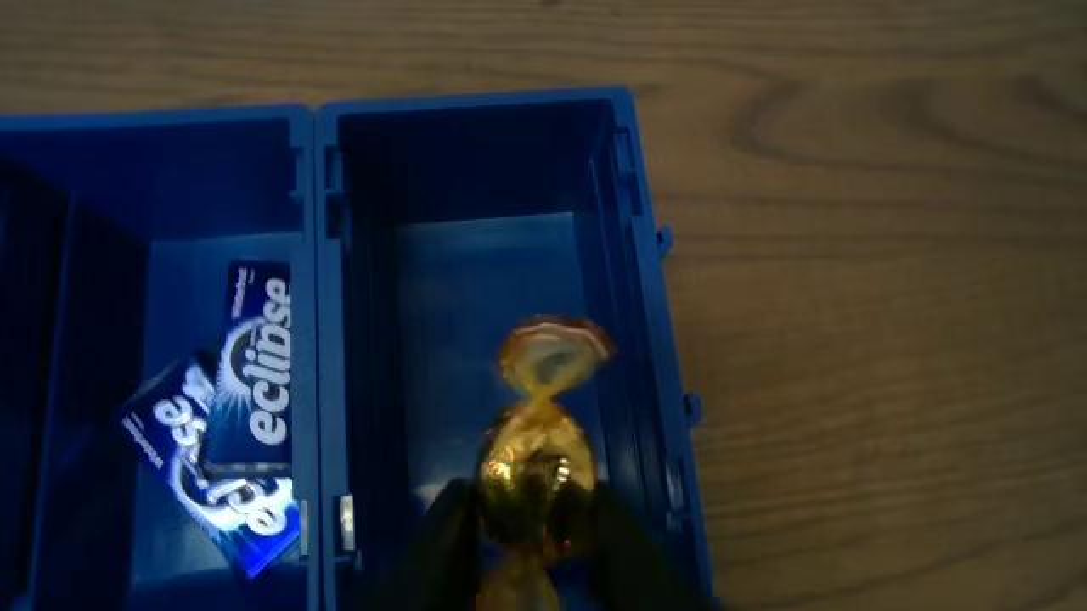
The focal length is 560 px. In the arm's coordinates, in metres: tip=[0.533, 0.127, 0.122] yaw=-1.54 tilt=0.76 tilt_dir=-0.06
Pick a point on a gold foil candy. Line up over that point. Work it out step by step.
Gold foil candy: pixel (542, 459)
Where the gripper would land: (542, 481)
Error right in the picture ≈ -0.001 m
Error up in the picture ≈ 0.003 m
Picture right, in the arm's axes = (cos(yaw), sin(yaw)) = (cos(-1.54), sin(-1.54)) = (0.031, -1.000)
Picture up, in the arm's axes = (-sin(yaw), cos(yaw)) = (1.000, 0.031)
Move = error right × picture right + error up × picture up = -0.001 × (0.031, -1.000) + 0.003 × (1.000, 0.031) = (0.003, 0.001) m
Goal = tip + move = (0.533, 0.127) + (0.003, 0.001) = (0.536, 0.128) m
Length of the move = √(0.003² + 0.001²) = 0.003 m
Lined up already (within 0.02 m)? 0.003 < 0.02, so yes
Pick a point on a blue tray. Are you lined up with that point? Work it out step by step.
Blue tray: pixel (637, 255)
Where the gripper would land: (542, 481)
Error right in the picture ≈ 0.031 m
Error up in the picture ≈ 0.063 m
Picture right, in the arm's axes = (cos(yaw), sin(yaw)) = (cos(-1.54), sin(-1.54)) = (0.031, -1.000)
Picture up, in the arm's axes = (-sin(yaw), cos(yaw)) = (1.000, 0.031)
Move = error right × picture right + error up × picture up = 0.031 × (0.031, -1.000) + 0.063 × (1.000, 0.031) = (0.064, -0.029) m
Goal = tip + move = (0.533, 0.127) + (0.064, -0.029) = (0.597, 0.098) m
Length of the move = √(0.064² + (-0.029)²) = 0.070 m
Lined up (within 0.02 m)? 0.070 ≥ 0.02, so no
